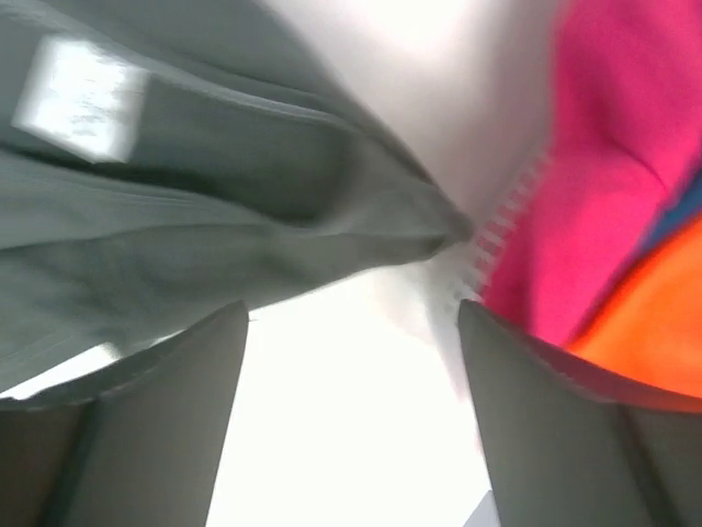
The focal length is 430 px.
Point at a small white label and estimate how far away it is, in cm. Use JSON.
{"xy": [81, 101], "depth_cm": 17.7}
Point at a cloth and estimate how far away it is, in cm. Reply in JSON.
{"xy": [627, 131], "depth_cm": 16.6}
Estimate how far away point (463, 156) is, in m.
0.244
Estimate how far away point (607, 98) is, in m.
0.173
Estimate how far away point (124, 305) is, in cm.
21.3
